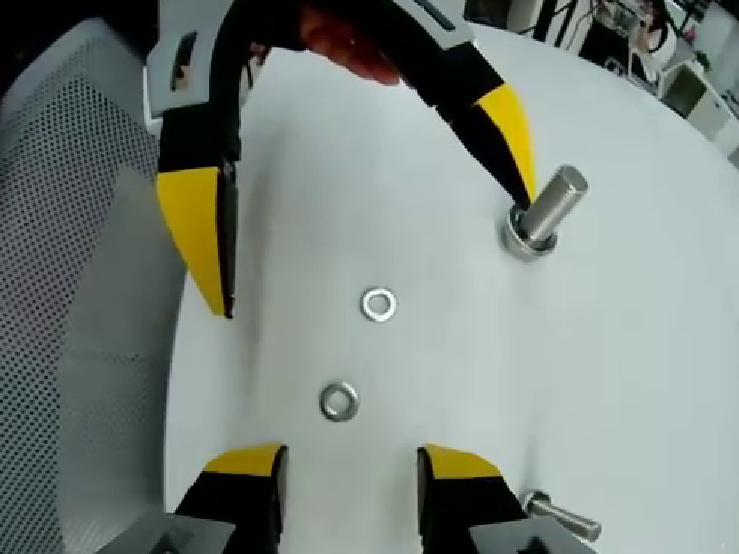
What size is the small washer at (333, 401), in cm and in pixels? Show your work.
True size ~ 2.0 cm
Opposite edges: (319, 401), (358, 401)
Size in pixels = 358 - 319 = 39 px
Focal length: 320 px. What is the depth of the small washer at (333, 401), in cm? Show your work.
Depth = focal length * true size / size in pixels = 320 * 2.0 / 39 = 16.4 cm
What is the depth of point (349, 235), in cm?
18.4
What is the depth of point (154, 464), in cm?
19.5
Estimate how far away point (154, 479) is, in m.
0.193
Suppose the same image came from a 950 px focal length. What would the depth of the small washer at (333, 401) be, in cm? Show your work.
Depth = focal length * true size / size in pixels = 950 * 2.0 / 39 = 48.7 cm
